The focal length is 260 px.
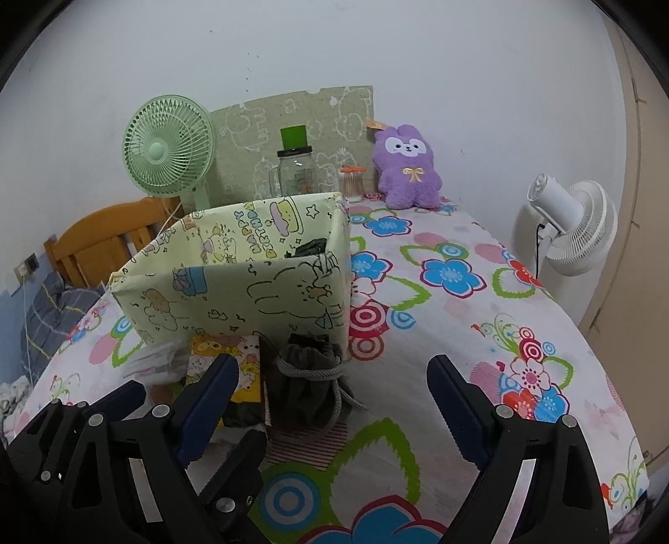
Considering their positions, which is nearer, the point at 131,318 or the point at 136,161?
the point at 131,318

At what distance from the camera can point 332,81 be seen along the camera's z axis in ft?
1.533

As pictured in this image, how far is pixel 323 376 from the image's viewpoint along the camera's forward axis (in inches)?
5.67

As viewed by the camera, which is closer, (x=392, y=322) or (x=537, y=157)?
(x=392, y=322)

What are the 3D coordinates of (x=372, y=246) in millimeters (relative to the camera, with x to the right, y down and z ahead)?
(57, -58, 365)

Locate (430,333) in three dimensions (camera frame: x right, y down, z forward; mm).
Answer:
(86, 41, 214)

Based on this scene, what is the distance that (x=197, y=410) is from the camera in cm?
7.0

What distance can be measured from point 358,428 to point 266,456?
2.53 inches

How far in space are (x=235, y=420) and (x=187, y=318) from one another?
89 mm

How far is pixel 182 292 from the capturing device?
0.503 ft

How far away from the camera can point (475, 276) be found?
277 mm

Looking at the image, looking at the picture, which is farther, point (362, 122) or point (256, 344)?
point (362, 122)

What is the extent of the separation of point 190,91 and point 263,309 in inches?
27.04

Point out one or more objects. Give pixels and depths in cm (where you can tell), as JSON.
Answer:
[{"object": "toothpick jar", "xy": [353, 184], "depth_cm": 53.4}, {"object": "purple plush", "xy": [410, 172], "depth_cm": 46.5}, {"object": "grey drawstring pouch", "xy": [310, 377], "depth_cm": 14.2}, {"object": "white fan", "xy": [573, 226]}]

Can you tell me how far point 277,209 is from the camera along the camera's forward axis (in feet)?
0.886

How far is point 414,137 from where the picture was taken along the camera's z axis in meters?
0.491

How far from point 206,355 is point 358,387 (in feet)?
0.361

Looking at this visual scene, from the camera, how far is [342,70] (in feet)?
1.476
